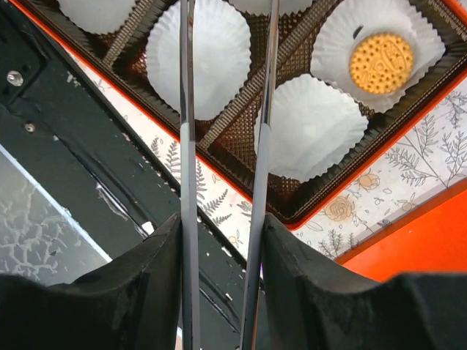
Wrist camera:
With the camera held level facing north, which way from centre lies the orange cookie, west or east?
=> East
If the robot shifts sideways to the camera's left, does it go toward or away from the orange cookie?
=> Away from
